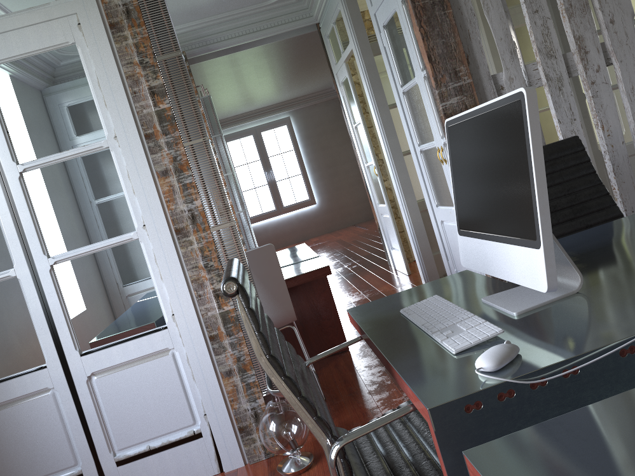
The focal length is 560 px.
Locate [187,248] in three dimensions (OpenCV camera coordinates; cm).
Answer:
(-59, 5, 255)

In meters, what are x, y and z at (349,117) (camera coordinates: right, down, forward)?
(0.35, -1.28, 5.94)

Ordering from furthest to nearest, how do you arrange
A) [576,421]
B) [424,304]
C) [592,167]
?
[592,167], [424,304], [576,421]

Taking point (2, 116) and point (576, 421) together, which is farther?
point (2, 116)

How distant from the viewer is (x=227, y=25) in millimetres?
5726

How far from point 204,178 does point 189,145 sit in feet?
0.56

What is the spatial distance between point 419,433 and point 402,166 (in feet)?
11.7

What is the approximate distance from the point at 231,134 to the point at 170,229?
9.68 metres

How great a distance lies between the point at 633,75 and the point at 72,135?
8.70 feet

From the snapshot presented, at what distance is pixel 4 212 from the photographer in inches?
97.6

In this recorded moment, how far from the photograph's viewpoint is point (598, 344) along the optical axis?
1.01 meters

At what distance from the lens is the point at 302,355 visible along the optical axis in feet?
12.7

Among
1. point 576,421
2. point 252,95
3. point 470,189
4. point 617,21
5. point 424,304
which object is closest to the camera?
point 576,421

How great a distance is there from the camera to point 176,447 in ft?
8.63

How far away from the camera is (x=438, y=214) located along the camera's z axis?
13.1 ft

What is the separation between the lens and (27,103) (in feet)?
8.11

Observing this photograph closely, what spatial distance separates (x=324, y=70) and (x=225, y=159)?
192 inches

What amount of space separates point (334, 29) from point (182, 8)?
1427mm

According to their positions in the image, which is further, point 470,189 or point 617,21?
point 617,21

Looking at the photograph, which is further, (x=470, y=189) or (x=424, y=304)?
(x=424, y=304)

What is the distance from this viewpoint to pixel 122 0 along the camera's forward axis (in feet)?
8.03

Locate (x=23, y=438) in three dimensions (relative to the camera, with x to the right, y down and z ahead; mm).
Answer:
(-1309, 893, 2566)

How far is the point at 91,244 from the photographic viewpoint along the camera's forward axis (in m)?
2.54
